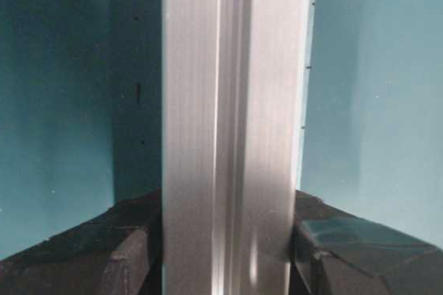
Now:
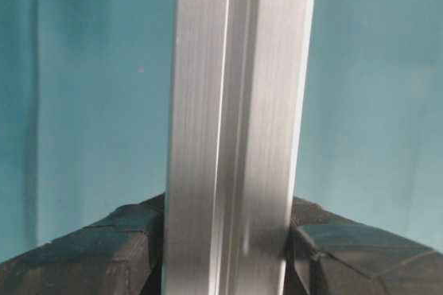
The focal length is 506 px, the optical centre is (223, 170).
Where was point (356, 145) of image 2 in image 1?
out of view
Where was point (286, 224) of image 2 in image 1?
moved
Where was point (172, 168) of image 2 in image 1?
moved
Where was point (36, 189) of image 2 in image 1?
out of view
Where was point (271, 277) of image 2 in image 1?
moved
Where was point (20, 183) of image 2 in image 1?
out of view
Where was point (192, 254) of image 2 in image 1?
moved
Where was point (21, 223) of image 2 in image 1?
out of view
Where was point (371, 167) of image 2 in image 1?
out of view
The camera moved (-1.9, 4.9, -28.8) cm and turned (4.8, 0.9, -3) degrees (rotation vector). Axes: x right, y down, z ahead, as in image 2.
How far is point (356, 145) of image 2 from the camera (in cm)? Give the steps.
Match in image 1: out of view, so can't triangulate
Depth by eye ≈ 43.3 cm
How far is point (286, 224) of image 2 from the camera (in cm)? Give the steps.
Match in image 1: it moved, so can't triangulate
Depth by eye ≈ 11.8 cm
